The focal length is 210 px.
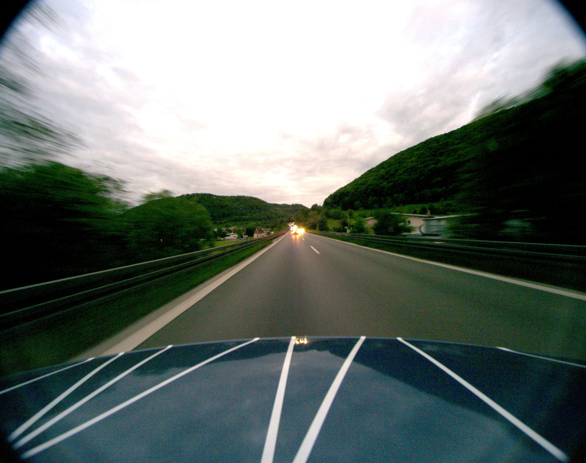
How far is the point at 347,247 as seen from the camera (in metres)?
18.0

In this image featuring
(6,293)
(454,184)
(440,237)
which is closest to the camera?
(454,184)

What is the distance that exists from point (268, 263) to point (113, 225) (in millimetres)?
9012

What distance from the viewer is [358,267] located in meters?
8.85

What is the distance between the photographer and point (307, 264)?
33.9 feet

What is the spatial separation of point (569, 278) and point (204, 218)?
22.3m

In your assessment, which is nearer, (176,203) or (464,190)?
(464,190)

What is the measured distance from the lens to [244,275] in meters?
8.07

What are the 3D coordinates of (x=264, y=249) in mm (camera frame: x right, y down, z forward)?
(-2805, 1443, 19598)

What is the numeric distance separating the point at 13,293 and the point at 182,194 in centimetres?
1431

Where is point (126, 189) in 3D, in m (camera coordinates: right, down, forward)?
(-16.30, -4.30, 19.96)

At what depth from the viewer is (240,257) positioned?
1210 cm

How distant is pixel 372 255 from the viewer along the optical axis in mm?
12805

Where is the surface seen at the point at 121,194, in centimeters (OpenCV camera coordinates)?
(-1650, -374, 1972)

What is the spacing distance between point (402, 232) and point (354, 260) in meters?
16.7

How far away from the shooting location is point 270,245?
78.9 feet

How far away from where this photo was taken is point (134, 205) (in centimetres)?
1990

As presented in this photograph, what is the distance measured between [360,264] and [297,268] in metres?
3.08

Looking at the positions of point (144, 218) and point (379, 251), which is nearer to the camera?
point (379, 251)

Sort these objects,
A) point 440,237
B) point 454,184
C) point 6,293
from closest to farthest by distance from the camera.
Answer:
point 454,184
point 6,293
point 440,237

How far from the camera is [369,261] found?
1051cm

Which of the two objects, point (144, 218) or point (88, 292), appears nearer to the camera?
point (88, 292)

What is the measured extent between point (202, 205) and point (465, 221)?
941 inches
